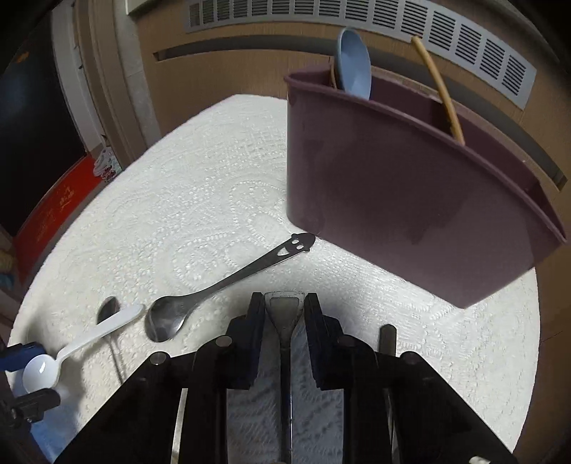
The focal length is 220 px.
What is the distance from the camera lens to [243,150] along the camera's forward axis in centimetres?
22.0

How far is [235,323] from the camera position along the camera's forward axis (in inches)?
3.72

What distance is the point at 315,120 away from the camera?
0.091 m

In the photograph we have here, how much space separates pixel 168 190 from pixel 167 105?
45.5 centimetres

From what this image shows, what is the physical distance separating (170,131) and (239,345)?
0.654 metres

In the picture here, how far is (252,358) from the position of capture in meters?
0.076

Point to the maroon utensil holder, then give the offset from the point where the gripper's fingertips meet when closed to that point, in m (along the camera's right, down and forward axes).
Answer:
[410,186], offset (0.059, -0.063, -0.040)

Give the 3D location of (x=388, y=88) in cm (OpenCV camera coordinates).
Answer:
(7.3, -10.7, 11.2)

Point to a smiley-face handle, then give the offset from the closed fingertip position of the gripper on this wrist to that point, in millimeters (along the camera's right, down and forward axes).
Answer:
(228, 282), offset (-37, -10, 9)

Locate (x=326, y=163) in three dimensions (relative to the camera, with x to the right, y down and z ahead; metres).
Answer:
(0.022, -0.041, 0.109)

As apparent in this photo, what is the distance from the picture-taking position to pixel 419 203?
9.4 cm

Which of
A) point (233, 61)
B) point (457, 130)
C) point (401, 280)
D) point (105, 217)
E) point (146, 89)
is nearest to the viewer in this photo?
point (457, 130)

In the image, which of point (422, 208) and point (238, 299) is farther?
point (238, 299)

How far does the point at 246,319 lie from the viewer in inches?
3.82

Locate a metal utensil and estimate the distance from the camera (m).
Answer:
[284, 311], 0.125 m

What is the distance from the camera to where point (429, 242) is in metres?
0.106

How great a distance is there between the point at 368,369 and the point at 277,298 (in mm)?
74

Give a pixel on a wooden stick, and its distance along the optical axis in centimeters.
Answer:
[441, 89], 8.7 centimeters

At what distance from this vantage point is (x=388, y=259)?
0.137 metres

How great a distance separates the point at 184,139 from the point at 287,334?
0.254m

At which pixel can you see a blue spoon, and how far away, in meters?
[355,61], 0.096 meters

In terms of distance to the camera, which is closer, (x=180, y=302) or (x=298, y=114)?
(x=298, y=114)
